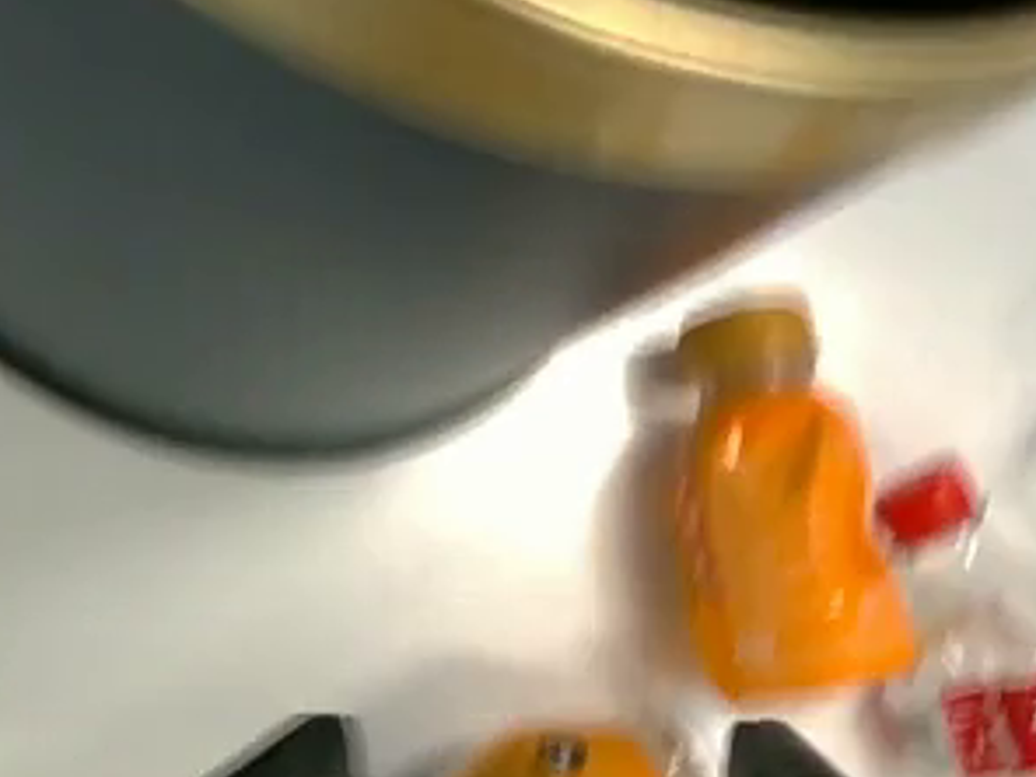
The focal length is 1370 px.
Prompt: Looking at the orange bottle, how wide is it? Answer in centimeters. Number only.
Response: 5.4

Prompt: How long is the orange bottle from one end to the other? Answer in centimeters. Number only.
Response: 11.2

